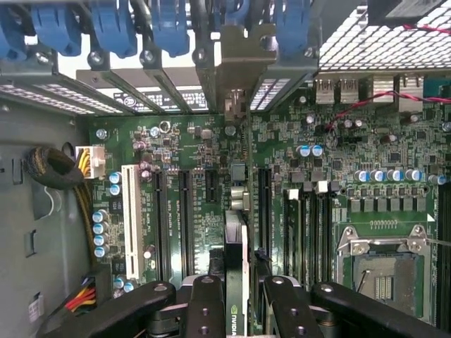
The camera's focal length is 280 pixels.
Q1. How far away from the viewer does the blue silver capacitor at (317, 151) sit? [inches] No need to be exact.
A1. Roughly 8 inches

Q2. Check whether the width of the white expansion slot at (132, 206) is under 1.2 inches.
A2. Yep

